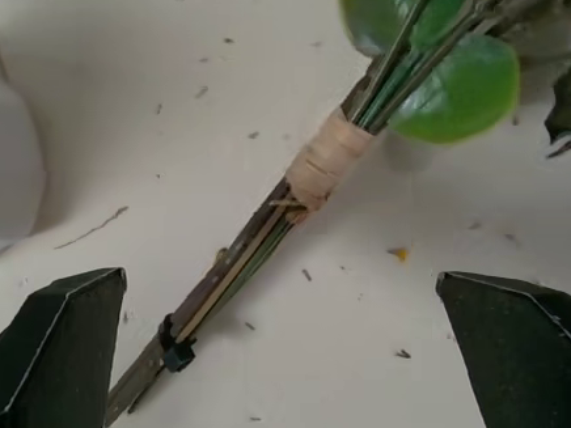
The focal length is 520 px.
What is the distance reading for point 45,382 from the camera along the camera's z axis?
62 millimetres

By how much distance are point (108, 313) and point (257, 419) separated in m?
0.099

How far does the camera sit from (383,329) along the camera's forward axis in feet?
0.506

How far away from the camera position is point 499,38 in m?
0.113

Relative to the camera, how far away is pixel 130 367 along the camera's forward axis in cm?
17.3

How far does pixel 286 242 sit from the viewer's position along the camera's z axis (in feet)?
0.523

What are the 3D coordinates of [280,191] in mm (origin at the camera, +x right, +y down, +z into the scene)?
(-1, -6, 137)

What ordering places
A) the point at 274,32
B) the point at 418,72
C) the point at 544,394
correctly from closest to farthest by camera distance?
the point at 544,394
the point at 418,72
the point at 274,32

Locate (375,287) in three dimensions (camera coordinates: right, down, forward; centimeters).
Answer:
(2.6, 2.1, 15.3)

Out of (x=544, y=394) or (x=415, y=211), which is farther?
(x=415, y=211)

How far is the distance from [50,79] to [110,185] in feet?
0.144

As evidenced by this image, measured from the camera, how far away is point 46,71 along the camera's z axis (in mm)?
177

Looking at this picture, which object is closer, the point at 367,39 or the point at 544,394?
the point at 544,394

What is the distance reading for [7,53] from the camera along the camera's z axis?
7.12 inches

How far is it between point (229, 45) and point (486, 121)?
79 mm

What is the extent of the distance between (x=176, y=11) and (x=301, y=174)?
7.3 cm

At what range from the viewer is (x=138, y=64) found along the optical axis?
0.548 ft

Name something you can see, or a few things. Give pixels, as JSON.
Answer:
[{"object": "small dark tie", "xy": [170, 347]}]
